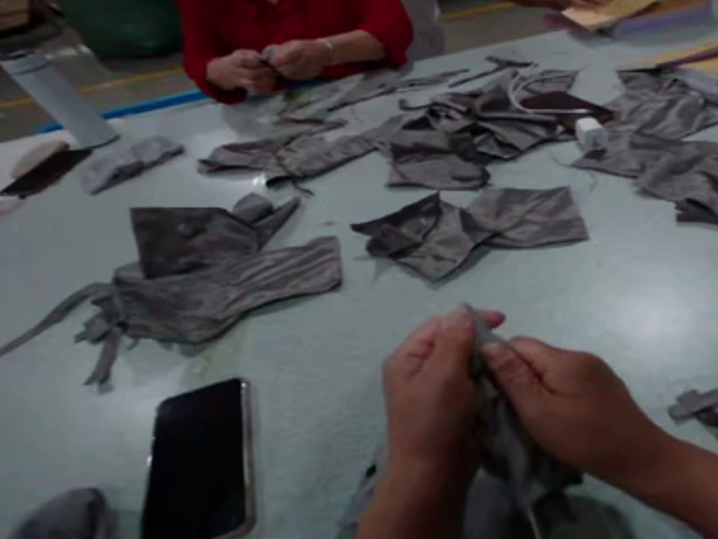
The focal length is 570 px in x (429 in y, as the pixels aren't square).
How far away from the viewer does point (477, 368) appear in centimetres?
32.4

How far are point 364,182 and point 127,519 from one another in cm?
52.5

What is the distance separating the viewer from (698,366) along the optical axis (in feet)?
1.37

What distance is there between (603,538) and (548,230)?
362mm

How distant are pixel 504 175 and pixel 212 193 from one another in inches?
16.63

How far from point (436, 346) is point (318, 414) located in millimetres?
228

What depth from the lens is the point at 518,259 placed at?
0.57m

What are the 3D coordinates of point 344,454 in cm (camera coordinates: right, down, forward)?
(-0.5, 18.5, 47.9)

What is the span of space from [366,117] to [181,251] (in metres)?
0.45

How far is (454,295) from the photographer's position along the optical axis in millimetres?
573

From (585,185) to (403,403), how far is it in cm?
44.9

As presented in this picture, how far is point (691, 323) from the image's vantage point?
445 millimetres

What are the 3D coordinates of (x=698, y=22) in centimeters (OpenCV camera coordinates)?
(64.0, -62.1, 90.5)

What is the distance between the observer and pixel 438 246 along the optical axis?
615 millimetres

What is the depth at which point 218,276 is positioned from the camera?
2.326 ft

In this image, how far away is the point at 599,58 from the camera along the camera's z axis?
2.945ft

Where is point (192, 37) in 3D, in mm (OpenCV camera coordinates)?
(-341, -635, 1193)

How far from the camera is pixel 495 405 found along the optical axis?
315 millimetres
